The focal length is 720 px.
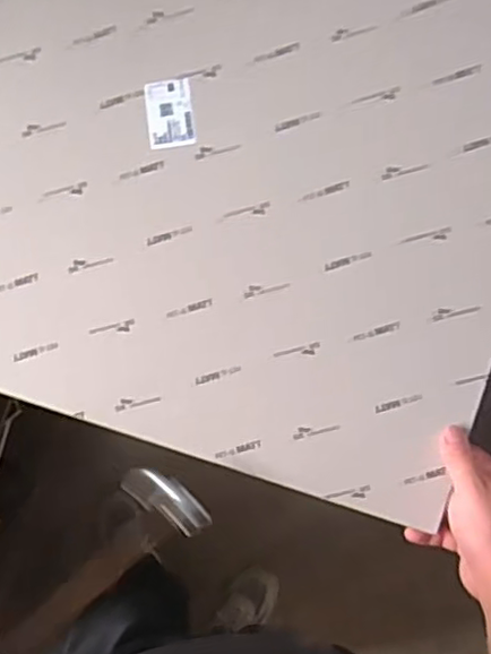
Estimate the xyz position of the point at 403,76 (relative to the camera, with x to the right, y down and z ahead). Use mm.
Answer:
(132, -211, 712)

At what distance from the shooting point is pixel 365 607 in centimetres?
147.1

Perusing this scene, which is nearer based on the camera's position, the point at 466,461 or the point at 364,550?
the point at 466,461

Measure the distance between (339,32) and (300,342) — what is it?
27.7 centimetres

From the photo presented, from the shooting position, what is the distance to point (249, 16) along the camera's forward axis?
709mm

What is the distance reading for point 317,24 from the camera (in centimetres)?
71.4

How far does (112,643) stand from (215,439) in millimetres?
233

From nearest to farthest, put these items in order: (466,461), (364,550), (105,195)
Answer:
(466,461) → (105,195) → (364,550)

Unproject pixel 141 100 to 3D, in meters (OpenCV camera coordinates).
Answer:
(-0.097, -0.198, 0.688)

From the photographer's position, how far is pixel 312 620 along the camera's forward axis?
1.512 meters

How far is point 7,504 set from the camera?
1.408 metres

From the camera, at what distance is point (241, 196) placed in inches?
26.64

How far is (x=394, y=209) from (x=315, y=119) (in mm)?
106

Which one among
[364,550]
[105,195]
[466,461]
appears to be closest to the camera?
[466,461]

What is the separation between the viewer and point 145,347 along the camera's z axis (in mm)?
640

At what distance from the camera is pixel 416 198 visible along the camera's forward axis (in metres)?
0.688

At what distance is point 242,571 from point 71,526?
38.2cm

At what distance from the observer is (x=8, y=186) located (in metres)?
0.663

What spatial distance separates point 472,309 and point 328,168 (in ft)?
0.578

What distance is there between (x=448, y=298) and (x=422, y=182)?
0.341 ft

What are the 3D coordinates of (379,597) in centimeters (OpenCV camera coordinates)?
(27.9, 56.5, 145.9)

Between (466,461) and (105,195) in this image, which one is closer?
(466,461)

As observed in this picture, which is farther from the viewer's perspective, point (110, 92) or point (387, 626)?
point (387, 626)
